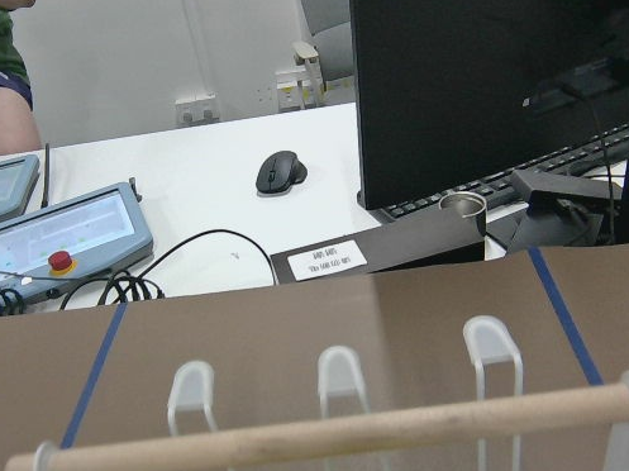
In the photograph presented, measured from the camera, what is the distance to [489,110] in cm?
57.6

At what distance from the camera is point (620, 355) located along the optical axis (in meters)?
0.442

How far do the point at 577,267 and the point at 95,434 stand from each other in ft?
1.410

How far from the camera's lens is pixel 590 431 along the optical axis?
0.393 m

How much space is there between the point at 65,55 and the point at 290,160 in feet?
5.914

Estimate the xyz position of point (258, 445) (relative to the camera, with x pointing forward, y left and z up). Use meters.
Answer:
(0.214, 0.021, -0.077)

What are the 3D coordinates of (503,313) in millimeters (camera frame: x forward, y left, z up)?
(494, -157, -65)

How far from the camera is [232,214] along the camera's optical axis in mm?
897

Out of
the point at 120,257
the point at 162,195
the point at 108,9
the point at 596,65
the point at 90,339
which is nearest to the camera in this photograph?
the point at 90,339

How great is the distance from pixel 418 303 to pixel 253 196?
46.9 centimetres

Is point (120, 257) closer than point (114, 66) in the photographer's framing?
Yes

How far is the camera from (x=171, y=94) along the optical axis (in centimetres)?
243.5

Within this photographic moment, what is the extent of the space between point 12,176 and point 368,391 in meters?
0.895

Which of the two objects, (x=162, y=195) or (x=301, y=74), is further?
(x=301, y=74)

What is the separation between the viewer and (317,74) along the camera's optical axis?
2.079 m

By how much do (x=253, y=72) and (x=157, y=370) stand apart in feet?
6.726

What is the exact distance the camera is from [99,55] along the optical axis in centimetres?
234.1

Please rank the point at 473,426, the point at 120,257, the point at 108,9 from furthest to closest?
the point at 108,9
the point at 120,257
the point at 473,426

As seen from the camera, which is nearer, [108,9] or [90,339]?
[90,339]

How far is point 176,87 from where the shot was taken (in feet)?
7.943

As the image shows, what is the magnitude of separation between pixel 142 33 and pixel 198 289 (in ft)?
6.049

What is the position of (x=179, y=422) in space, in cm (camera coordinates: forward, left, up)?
(44.6, 10.5, -14.5)

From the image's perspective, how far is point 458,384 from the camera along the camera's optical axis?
0.440m
